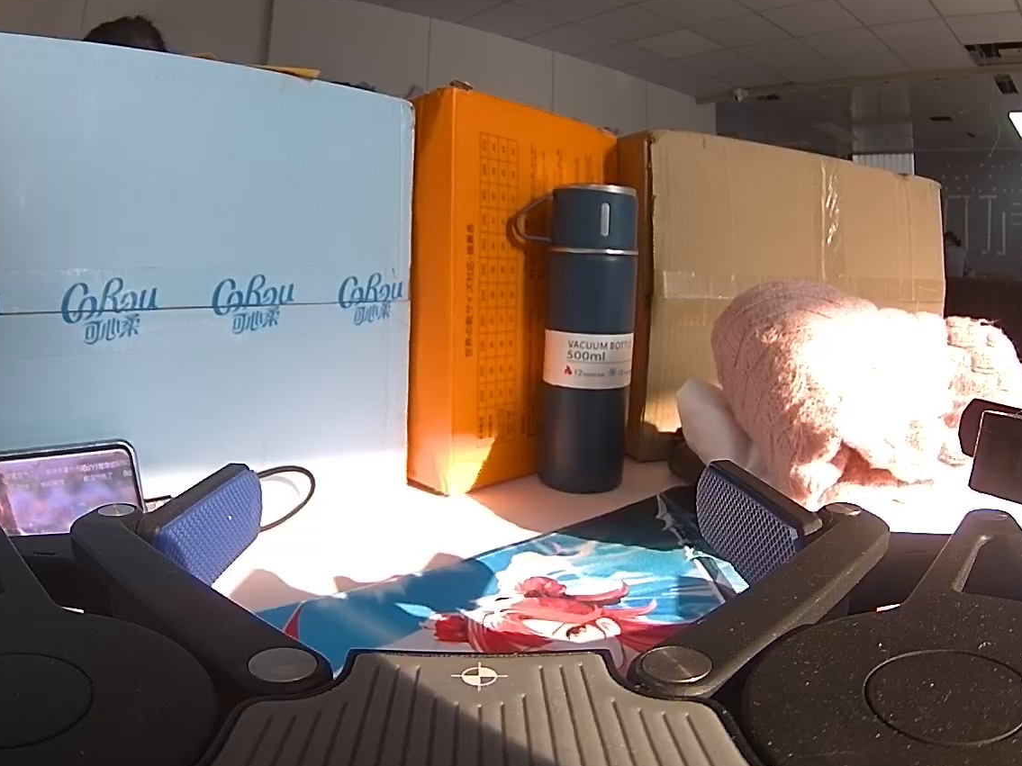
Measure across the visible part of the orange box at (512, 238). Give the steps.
Real size ≈ 28.0 cm
Opposite edges: (508, 478), (515, 103)
Size in pixels = √((515 − 508)² + (478 − 103)²) = 375 px
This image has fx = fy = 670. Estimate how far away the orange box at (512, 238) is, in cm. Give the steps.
Distance = focal length × real size ÷ size in pixels = 670 × 28.0 ÷ 375 = 50.0 cm
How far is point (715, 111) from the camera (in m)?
6.16
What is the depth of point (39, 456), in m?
0.27
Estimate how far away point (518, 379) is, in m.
0.49
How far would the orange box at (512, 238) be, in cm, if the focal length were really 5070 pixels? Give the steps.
Distance = focal length × real size ÷ size in pixels = 5070 × 28.0 ÷ 375 = 378.6 cm
